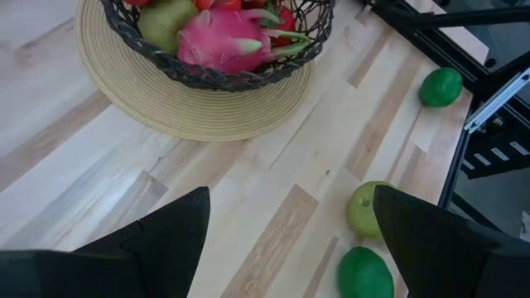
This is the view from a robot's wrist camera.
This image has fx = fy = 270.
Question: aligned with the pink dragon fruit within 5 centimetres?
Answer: nope

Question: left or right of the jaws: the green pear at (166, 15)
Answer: left

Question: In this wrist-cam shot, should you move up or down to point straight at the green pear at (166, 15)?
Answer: up

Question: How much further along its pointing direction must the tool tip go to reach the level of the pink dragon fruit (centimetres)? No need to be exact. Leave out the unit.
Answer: 23

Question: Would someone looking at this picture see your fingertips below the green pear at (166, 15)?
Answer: yep

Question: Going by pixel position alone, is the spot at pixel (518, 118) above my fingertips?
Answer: yep

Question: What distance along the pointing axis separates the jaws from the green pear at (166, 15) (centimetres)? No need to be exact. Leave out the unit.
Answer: 27

